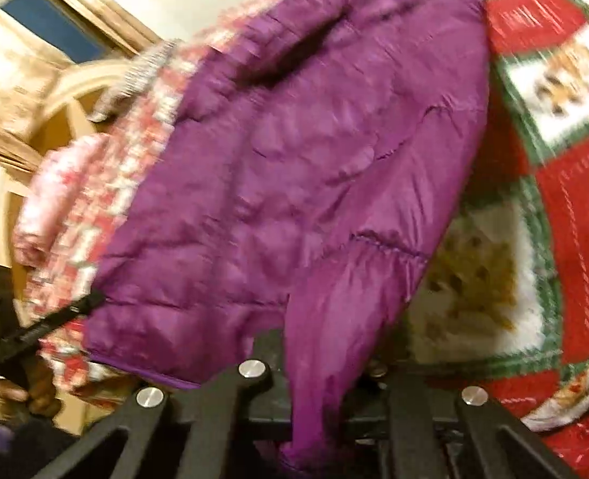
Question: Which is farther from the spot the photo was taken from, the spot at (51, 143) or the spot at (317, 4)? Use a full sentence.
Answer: Between the spot at (51, 143) and the spot at (317, 4), the greater distance from the camera belongs to the spot at (51, 143).

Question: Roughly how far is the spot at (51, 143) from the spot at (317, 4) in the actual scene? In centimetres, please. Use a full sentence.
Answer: The spot at (317, 4) lies at a distance from the spot at (51, 143) of about 169.9 centimeters.

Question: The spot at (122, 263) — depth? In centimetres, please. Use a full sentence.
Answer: The depth of the spot at (122, 263) is 33.9 centimeters.

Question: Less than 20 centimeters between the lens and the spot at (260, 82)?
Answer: no

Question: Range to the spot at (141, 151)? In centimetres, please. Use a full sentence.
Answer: The depth at the spot at (141, 151) is 66.6 centimeters.

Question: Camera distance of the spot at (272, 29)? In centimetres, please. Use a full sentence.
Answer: The spot at (272, 29) lies at roughly 32.6 centimeters from the camera.

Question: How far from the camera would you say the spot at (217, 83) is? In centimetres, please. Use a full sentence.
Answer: The camera sees the spot at (217, 83) at a depth of 42.3 centimeters.

